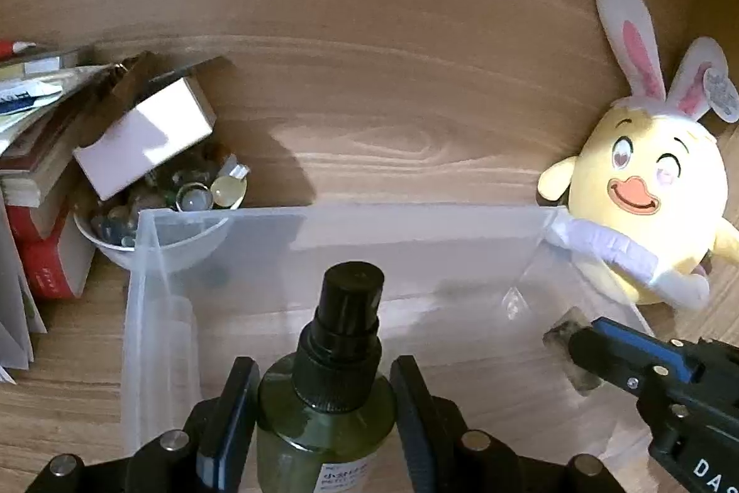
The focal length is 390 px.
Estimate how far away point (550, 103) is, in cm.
27.8
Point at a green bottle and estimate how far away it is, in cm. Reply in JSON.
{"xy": [327, 407], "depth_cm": 9.2}
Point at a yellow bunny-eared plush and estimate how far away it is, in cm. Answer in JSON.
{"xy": [646, 176], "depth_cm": 21.5}
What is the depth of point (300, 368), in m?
0.09
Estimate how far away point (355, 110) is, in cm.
26.4
